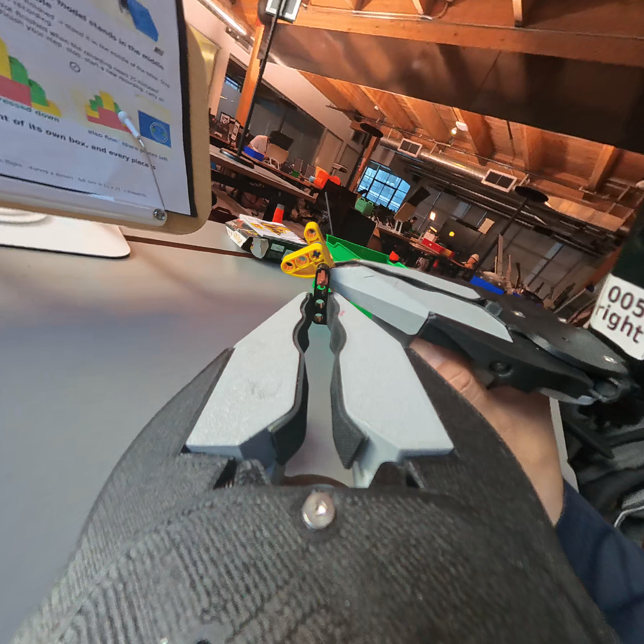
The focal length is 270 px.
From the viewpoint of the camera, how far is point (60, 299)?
0.227 metres

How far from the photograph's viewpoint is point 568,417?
30.41 inches

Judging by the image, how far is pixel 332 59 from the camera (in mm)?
4451

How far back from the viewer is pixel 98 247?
0.312 metres

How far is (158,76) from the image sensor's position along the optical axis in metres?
0.280

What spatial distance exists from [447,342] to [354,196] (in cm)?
430.8

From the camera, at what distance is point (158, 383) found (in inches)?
7.94

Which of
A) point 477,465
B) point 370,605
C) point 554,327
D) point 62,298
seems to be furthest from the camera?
point 62,298

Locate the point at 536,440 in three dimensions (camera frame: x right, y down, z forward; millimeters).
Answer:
(113, 63, 142)

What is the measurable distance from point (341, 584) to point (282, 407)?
3.9 centimetres

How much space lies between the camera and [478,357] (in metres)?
0.122

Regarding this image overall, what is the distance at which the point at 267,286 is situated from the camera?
44.3cm

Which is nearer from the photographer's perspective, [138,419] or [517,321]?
[517,321]

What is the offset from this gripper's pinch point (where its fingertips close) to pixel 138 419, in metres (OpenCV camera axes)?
(-0.117, 0.078, 0.021)

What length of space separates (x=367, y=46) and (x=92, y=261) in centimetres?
565.8

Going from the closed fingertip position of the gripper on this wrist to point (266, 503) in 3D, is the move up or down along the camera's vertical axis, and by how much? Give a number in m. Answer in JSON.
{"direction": "down", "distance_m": 0.049}

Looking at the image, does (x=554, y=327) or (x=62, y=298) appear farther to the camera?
(x=62, y=298)

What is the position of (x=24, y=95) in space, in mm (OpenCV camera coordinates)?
(-227, -172, 206)

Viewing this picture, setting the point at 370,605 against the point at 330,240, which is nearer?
the point at 370,605

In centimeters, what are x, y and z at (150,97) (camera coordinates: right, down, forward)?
(-17.6, -23.1, 27.7)

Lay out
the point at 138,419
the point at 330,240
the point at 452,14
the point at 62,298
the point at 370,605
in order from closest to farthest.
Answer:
the point at 370,605 → the point at 138,419 → the point at 62,298 → the point at 330,240 → the point at 452,14

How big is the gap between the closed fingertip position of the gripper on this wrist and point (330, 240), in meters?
0.362

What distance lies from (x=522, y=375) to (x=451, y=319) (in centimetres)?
3.7

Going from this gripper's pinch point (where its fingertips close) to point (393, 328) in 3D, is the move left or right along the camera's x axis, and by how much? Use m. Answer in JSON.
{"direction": "right", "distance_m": 0.040}

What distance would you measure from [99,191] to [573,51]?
443.4 centimetres

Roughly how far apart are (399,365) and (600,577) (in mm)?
204

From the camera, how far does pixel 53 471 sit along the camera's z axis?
13.4cm
